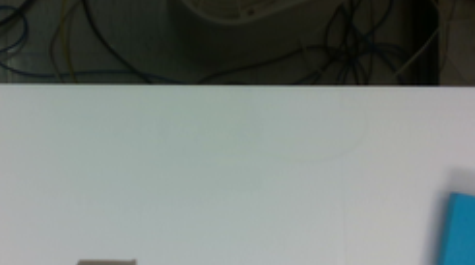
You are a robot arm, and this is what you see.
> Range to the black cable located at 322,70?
~139.5 cm
